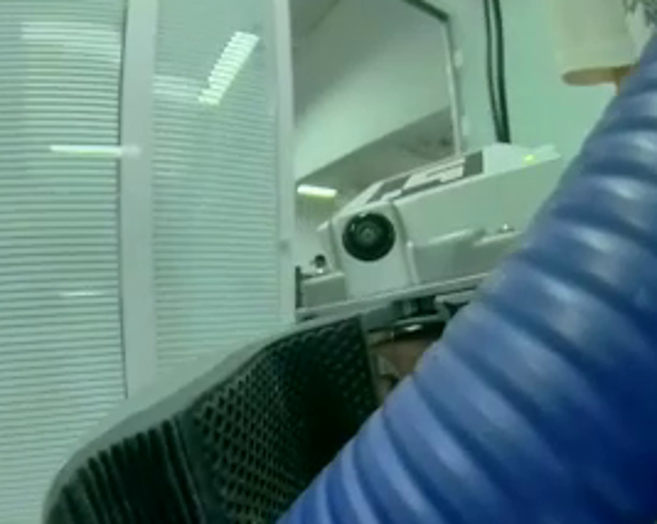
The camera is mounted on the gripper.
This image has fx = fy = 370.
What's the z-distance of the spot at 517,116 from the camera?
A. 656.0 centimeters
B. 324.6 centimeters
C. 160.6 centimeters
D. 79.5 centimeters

C

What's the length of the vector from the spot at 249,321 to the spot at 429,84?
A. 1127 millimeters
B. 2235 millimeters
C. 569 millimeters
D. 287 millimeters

B

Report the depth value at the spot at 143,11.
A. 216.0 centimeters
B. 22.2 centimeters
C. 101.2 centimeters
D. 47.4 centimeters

C

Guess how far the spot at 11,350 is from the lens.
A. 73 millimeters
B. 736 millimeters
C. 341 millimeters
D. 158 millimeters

B

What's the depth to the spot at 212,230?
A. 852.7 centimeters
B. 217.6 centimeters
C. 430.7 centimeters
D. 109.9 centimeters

D

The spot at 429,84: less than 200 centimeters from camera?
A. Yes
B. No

B

